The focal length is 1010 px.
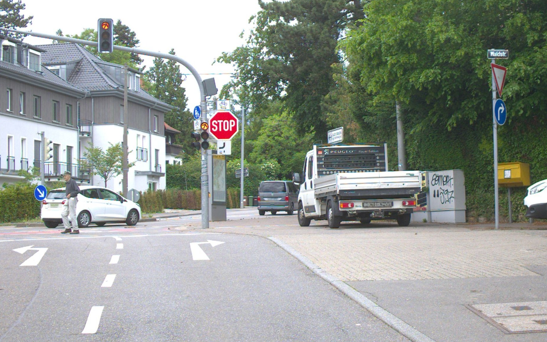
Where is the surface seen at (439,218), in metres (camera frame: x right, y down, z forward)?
(4.59, 1.30, 27.89)

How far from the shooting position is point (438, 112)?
27596 millimetres

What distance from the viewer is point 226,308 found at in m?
10.2

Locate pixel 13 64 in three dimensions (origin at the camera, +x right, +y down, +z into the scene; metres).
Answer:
(-16.45, -6.73, 63.82)

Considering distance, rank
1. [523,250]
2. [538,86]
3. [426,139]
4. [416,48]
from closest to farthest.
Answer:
[523,250]
[538,86]
[416,48]
[426,139]

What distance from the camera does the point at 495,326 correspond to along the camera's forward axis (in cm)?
885

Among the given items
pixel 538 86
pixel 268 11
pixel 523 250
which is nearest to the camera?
pixel 523 250

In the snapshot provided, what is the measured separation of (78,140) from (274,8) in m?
36.0

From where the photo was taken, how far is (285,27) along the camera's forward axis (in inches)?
1485

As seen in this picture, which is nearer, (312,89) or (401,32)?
(401,32)

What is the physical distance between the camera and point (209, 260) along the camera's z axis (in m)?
15.1

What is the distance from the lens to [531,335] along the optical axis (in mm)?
8342

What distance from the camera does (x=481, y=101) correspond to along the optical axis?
2499 cm

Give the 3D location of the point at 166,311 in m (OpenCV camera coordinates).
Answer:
(-1.05, 1.37, 9.89)

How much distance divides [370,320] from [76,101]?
6549 cm

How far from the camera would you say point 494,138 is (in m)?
26.0

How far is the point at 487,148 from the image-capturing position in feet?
86.1

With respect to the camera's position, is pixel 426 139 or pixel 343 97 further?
pixel 343 97

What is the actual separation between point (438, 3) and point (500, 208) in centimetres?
557

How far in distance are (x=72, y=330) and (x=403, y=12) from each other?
17.9 metres

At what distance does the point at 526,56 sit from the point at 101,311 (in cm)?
1643

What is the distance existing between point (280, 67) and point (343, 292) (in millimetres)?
28095

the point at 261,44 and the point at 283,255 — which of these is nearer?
the point at 283,255
